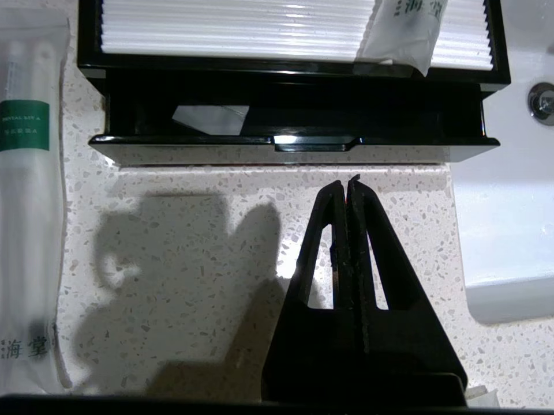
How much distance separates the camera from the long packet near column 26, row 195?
About 209 mm

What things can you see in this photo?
There is a black box with an open drawer and a ridged white top, wrapped packets, a speckled counter, part of a white sink and a black gripper.

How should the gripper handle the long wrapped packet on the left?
Gently, without tearing the wrapper.

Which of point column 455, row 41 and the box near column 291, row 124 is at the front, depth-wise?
Point column 455, row 41

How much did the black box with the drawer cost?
I can't tell its price from the photo.

